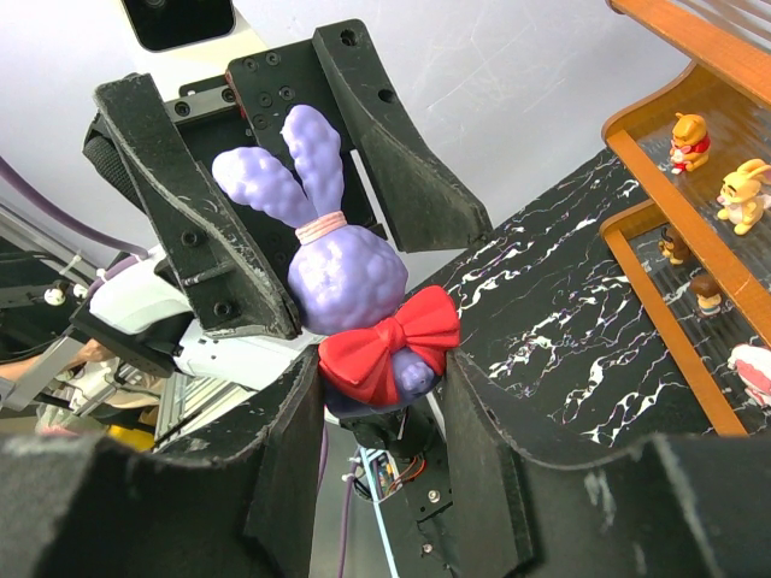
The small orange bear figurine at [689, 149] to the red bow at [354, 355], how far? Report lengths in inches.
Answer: 16.3 inches
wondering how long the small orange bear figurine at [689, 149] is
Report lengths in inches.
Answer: 1.9 inches
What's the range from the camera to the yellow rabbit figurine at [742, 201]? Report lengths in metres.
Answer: 0.342 metres
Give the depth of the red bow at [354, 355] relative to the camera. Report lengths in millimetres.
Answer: 126 millimetres
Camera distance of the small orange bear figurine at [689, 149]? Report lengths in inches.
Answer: 16.0 inches
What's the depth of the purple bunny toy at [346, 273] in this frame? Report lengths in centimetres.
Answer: 12.6 centimetres
